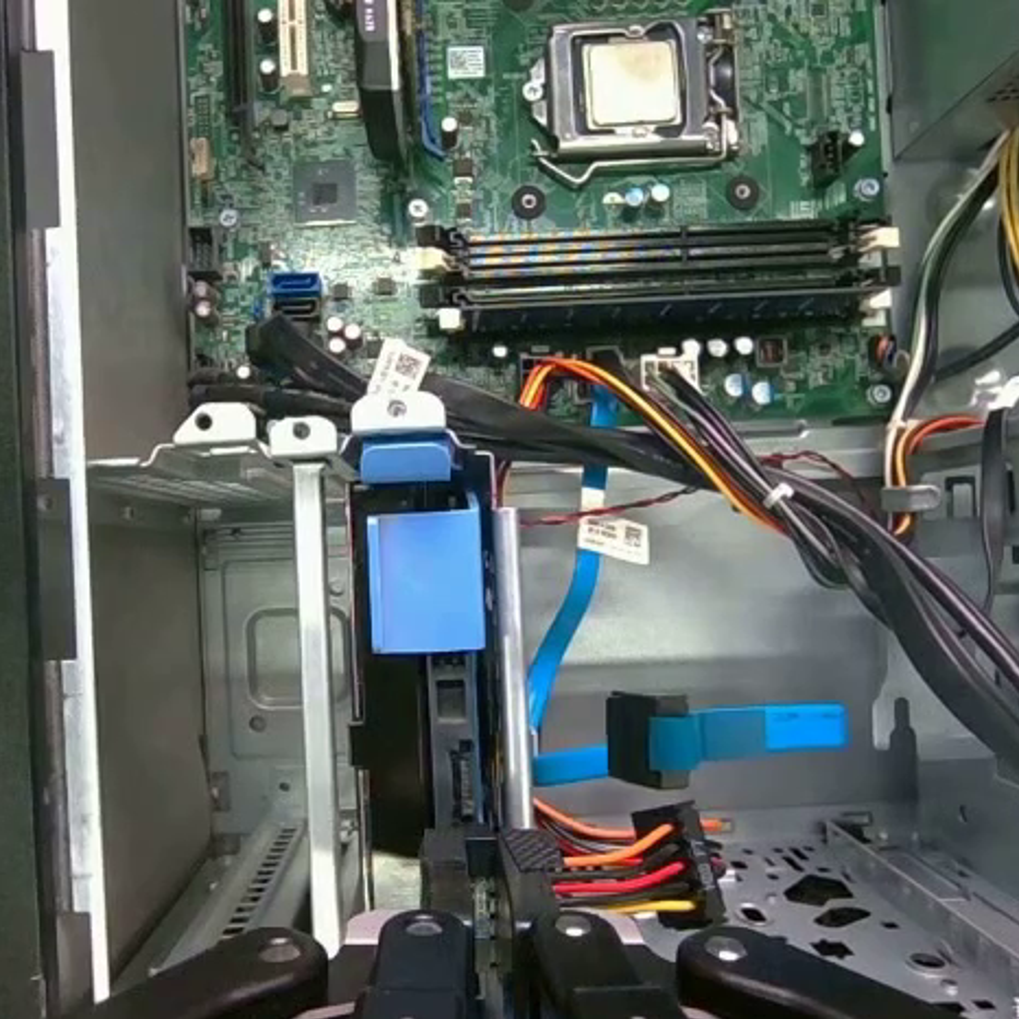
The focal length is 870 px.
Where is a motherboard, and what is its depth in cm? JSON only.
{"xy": [493, 184], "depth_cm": 30.4}
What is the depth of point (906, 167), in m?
0.311
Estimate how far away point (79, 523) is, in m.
0.153
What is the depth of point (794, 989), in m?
0.099
